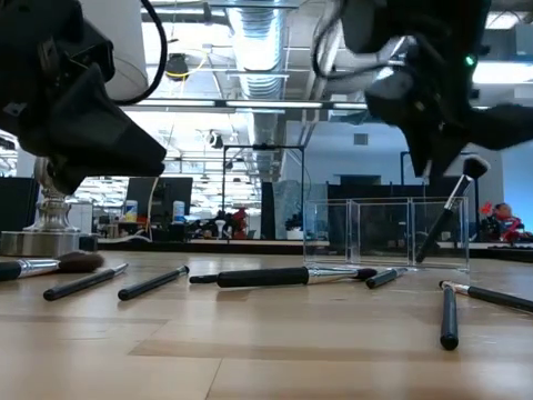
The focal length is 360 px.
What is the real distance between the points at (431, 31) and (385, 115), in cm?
8.3
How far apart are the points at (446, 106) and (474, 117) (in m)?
0.032
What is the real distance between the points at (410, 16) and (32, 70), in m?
0.284
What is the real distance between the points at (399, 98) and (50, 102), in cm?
27.1
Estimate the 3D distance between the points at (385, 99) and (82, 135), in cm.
24.9
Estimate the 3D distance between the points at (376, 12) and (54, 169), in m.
0.302
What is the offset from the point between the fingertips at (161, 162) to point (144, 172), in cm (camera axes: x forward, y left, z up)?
0.4, 1.5, -0.8
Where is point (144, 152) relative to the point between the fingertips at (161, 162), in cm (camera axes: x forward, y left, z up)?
-2.0, 0.7, 0.5
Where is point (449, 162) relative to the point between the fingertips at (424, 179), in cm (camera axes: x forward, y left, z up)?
-2.7, -1.5, 1.7
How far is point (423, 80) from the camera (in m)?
0.313
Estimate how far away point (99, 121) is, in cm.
26.2
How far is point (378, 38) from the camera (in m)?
0.311
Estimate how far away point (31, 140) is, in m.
0.275
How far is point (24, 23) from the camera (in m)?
0.197
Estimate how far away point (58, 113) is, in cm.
23.5
